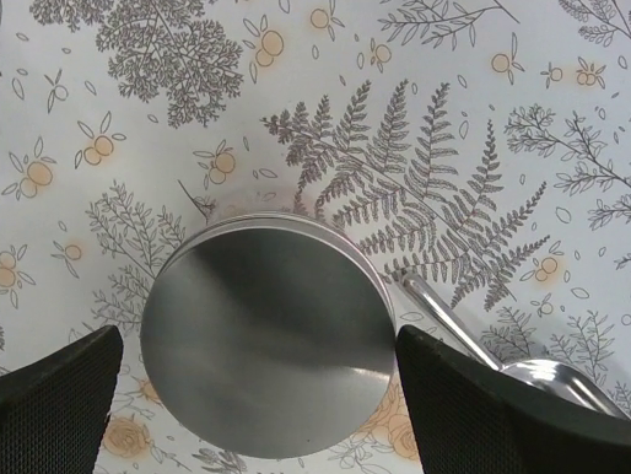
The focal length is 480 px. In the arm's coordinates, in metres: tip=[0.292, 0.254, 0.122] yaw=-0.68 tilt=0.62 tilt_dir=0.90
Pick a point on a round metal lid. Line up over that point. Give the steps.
Round metal lid: at (268, 328)
Going straight down, the gripper lands at: (257, 330)
Error right in the image ≈ 0.004 m
Error up in the image ≈ 0.001 m
Image right, in the arm's axes = (cos(yaw), sin(yaw)) = (cos(-0.68), sin(-0.68)) = (0.778, -0.629)
Image up, in the arm's axes = (-sin(yaw), cos(yaw)) = (0.629, 0.778)
Move = error right * image right + error up * image up = 0.004 * (0.778, -0.629) + 0.001 * (0.629, 0.778) = (0.004, -0.002) m
Goal = tip + move = (0.292, 0.254) + (0.004, -0.002) = (0.296, 0.252) m
Length of the move = sqrt(0.004^2 + (-0.002)^2) = 0.004 m
Lined up already (within 0.02 m)? 0.004 < 0.02, so yes
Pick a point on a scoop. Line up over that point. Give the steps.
Scoop: at (554, 377)
Going straight down, the gripper lands at: (257, 330)
Error right in the image ≈ 0.147 m
Error up in the image ≈ -0.055 m
Image right, in the arm's axes = (cos(yaw), sin(yaw)) = (cos(-0.68), sin(-0.68)) = (0.778, -0.629)
Image up, in the arm's axes = (-sin(yaw), cos(yaw)) = (0.629, 0.778)
Move = error right * image right + error up * image up = 0.147 * (0.778, -0.629) + (-0.055) * (0.629, 0.778) = (0.080, -0.135) m
Goal = tip + move = (0.292, 0.254) + (0.080, -0.135) = (0.372, 0.119) m
Length of the move = sqrt(0.080^2 + (-0.135)^2) = 0.157 m
Lined up already (within 0.02 m)? 0.157 >= 0.02, so no
